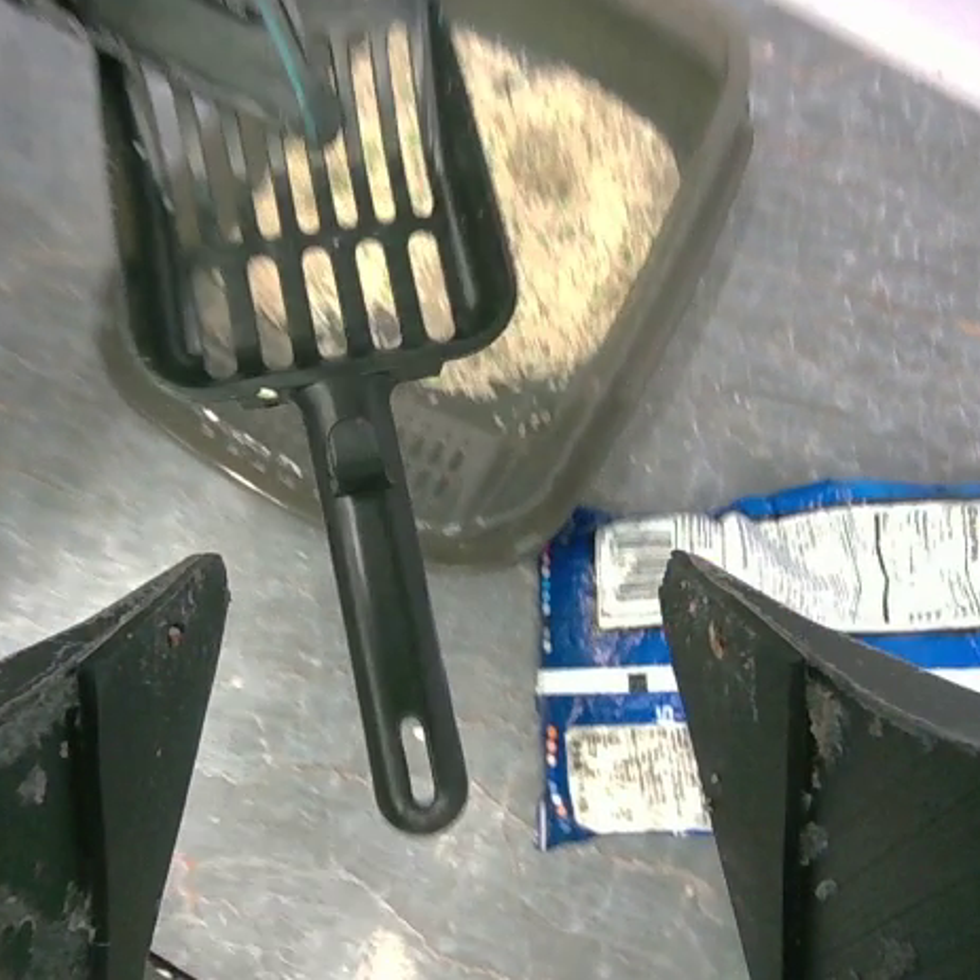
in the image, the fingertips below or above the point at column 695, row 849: above
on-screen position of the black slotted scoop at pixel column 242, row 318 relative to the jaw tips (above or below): above
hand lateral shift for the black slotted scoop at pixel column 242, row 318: left: 54 millimetres
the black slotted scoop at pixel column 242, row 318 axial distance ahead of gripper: 95 millimetres
